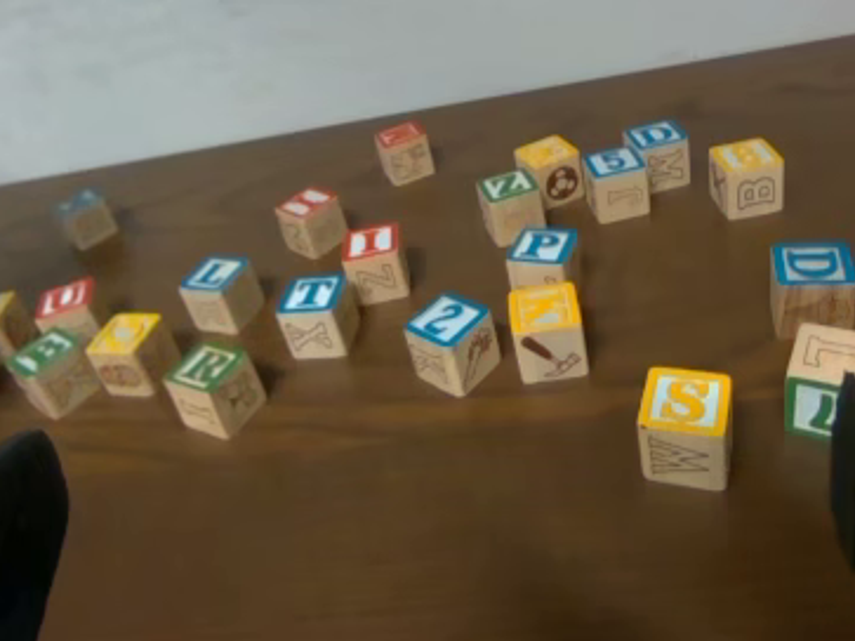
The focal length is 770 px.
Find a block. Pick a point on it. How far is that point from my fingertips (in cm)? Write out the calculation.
Where the fingertips would meet: at (436, 497), depth ~ 9.5 cm
Block: at (688, 397), depth ~ 27.7 cm
Ahead = object depth - fingertip depth = 27.7 - 9.5 = 18.2 cm
Right of the fingertips ~ 9.1 cm
Down from the fingertips ~ 3.1 cm
Distance = sqrt(ahead**2 + right**2 + down**2) = sqrt(18.2**2 + 9.1**2 + 3.1**2) = 20.6 cm
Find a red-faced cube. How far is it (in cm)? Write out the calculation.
Pixel: (375, 265)
Opposite edges: (367, 228), (381, 300)
Apparent size = sqrt((381 - 367)**2 + (300 - 228)**2) = 73 px
Actual size ~ 3.9 cm
Distance = focal length * actual size / apparent size = 770 * 3.9 / 73 = 41.1 cm
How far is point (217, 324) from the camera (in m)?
0.418
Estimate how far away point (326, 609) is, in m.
0.270
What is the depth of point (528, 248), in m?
0.376
